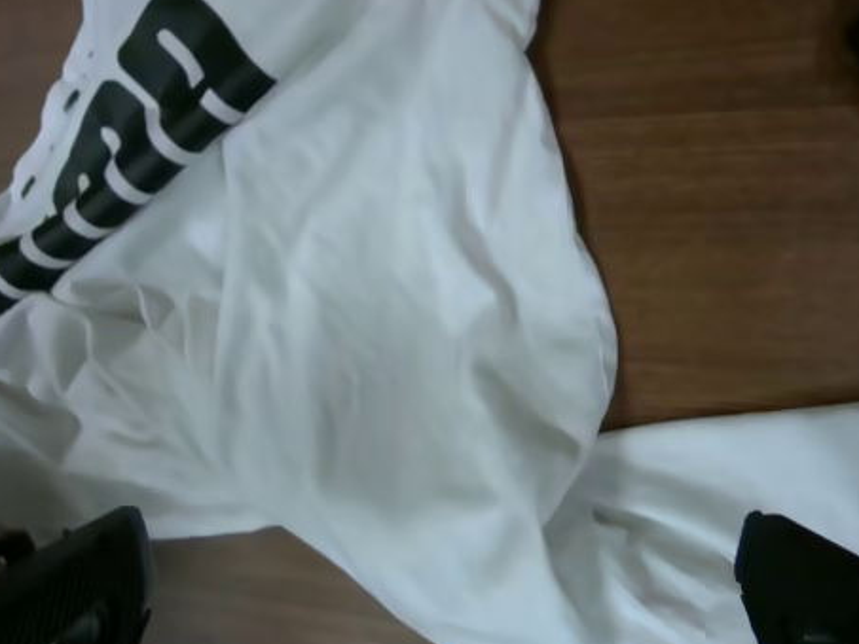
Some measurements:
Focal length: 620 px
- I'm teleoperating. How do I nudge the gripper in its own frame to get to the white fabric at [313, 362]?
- 0.070 meters to the left / 0.074 meters down / 0.189 meters forward
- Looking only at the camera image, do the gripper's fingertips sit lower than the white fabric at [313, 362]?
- yes
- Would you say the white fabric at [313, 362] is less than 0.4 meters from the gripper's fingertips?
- yes
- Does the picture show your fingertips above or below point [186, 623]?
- above
